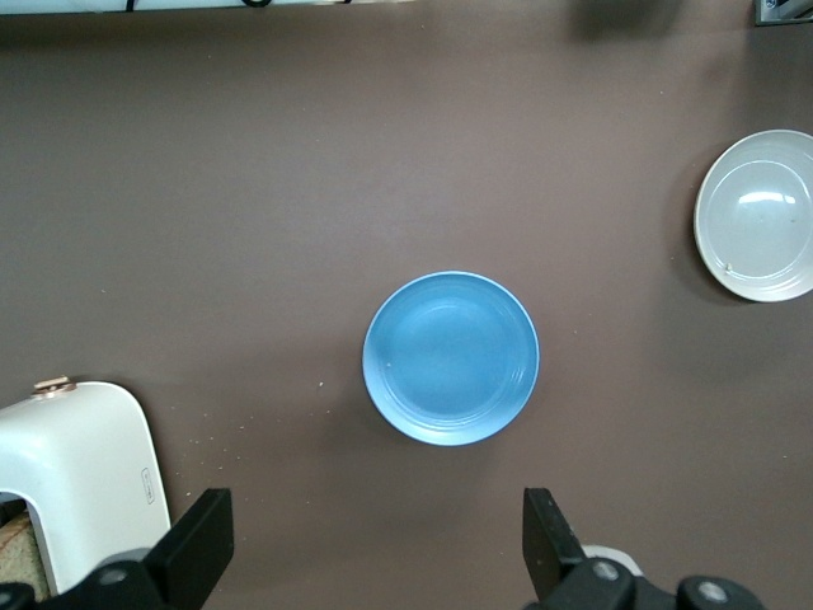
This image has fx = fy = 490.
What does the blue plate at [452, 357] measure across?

around 19.8 cm

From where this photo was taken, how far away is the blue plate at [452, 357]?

around 56.7 cm

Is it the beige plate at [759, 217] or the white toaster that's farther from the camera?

the beige plate

